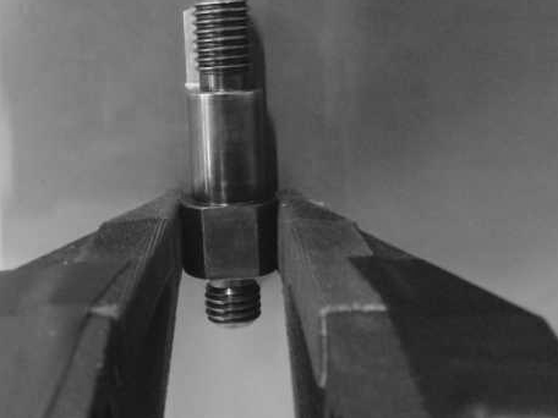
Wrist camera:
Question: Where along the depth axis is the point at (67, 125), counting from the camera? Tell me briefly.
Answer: Estimated at 137 millimetres.

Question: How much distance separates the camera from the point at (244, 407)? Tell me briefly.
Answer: 159 millimetres, roughly.

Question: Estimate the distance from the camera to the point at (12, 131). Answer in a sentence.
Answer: That's 136 millimetres.

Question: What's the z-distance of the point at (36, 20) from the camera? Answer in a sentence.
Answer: That's 131 millimetres.

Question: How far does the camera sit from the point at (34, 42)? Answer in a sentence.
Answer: That's 132 millimetres.

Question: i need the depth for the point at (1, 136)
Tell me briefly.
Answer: Maybe 136 millimetres.

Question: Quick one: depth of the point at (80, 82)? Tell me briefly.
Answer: About 135 millimetres.

